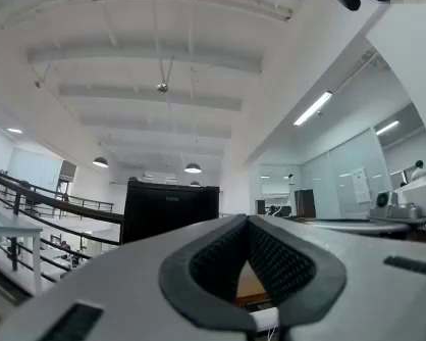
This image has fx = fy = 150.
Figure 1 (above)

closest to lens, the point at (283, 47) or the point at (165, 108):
the point at (283, 47)
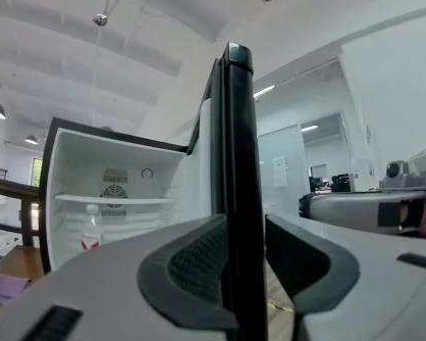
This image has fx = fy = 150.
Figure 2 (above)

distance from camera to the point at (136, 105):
4.73 meters
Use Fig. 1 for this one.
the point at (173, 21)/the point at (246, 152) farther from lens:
the point at (246, 152)
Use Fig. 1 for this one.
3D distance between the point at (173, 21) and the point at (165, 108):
2.58 meters
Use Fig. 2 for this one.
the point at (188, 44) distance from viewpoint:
2.53 meters
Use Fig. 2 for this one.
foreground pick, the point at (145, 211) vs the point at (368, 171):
the point at (145, 211)
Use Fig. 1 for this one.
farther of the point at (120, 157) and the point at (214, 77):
the point at (120, 157)
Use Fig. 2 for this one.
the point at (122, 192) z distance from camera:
0.59 meters
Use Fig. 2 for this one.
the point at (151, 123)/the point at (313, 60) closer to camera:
the point at (313, 60)
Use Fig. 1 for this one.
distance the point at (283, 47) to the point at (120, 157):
7.84 meters
